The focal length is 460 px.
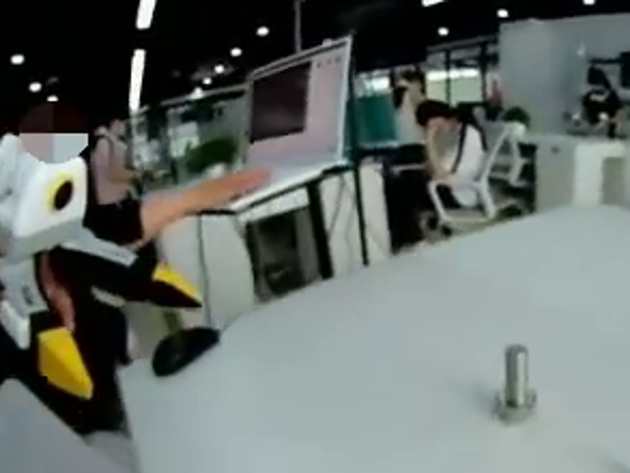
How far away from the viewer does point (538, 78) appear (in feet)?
15.67

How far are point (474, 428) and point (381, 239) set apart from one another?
7.065 feet

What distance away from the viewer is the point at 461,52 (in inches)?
212.02

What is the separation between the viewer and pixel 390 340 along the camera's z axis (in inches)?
20.32

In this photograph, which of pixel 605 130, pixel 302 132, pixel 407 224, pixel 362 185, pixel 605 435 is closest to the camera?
pixel 605 435

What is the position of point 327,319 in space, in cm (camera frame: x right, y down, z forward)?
(1.7, 11.0, 61.1)

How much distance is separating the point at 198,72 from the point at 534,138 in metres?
4.07

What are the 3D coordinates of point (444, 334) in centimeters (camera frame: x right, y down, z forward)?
(14.9, 11.3, 50.4)

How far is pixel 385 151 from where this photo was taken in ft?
7.14

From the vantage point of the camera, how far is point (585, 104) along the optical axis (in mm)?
4012

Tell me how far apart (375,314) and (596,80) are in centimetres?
472.1

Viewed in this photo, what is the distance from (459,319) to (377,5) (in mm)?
2609

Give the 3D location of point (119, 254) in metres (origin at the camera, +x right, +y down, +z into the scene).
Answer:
(-0.167, 0.005, 0.363)

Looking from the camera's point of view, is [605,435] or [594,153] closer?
[605,435]

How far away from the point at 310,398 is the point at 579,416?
257 mm

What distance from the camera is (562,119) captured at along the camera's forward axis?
4.62 metres

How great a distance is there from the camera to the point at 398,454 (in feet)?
1.07

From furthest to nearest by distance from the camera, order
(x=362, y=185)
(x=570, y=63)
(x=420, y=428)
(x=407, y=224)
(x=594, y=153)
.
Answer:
(x=570, y=63)
(x=594, y=153)
(x=407, y=224)
(x=362, y=185)
(x=420, y=428)

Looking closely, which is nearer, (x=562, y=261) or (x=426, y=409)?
(x=426, y=409)

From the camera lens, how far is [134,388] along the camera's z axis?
1.768 ft

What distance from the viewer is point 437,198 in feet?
8.42

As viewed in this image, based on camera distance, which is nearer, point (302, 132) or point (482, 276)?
point (482, 276)

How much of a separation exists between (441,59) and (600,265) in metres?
5.65
